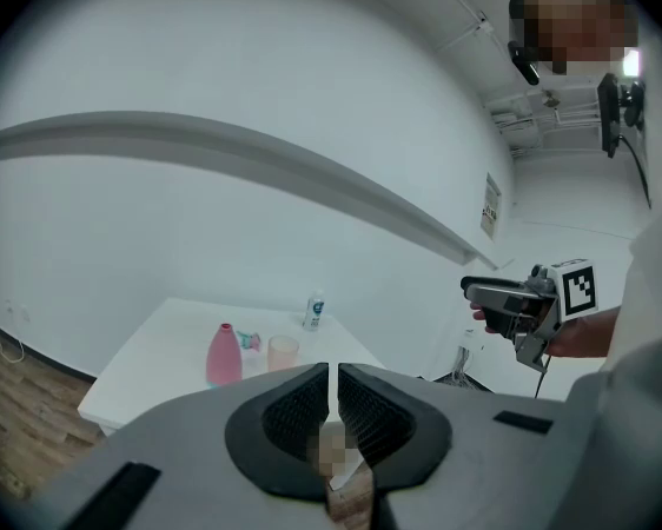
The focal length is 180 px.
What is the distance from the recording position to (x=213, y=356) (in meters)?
0.311

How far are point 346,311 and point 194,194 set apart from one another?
97.2cm

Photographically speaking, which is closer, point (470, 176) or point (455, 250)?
point (470, 176)

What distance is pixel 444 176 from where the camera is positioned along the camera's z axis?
3.206 feet

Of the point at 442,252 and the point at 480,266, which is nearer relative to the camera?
the point at 442,252

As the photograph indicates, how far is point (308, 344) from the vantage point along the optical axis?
60.4cm

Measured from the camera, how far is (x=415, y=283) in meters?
1.209

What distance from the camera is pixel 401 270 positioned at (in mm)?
1131

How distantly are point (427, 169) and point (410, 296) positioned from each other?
856 millimetres

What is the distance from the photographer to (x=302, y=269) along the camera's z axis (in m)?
0.876

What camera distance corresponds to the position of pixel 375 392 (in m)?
0.067

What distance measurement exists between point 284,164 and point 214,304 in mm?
707

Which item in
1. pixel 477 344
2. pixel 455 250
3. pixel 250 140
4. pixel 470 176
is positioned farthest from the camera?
pixel 477 344

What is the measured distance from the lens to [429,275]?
1262mm

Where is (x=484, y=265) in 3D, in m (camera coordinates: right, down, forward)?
(1.612, -0.021, 1.510)

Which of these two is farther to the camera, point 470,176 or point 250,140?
point 470,176

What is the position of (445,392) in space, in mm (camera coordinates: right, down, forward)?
(49, 54, 57)

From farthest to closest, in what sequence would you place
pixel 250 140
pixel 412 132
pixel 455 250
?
pixel 455 250, pixel 412 132, pixel 250 140

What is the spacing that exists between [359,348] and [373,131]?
0.996 meters

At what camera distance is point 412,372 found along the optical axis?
143.4 centimetres

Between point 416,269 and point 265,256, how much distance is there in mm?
995

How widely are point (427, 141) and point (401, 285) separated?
937mm

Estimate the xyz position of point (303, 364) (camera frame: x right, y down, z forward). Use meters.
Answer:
(-0.085, 0.300, 0.483)
